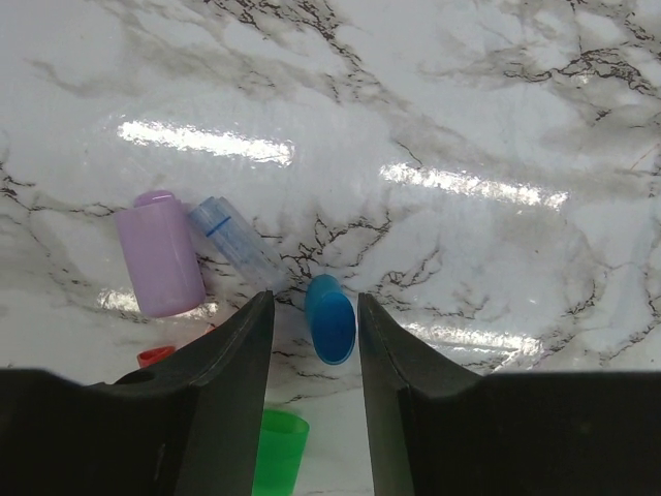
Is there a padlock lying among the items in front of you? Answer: No, there is no padlock in view.
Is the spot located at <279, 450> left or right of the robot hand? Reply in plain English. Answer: Horizontally, the spot located at <279, 450> is offset from the gripper to the left.
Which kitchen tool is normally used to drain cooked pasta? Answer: A colander
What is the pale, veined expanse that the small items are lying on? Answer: A marble-patterned surface
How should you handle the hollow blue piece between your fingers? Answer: Close the fingers gently around its sides so it doesn't get squashed or roll away.
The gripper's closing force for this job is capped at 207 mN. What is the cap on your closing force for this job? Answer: 207 mN
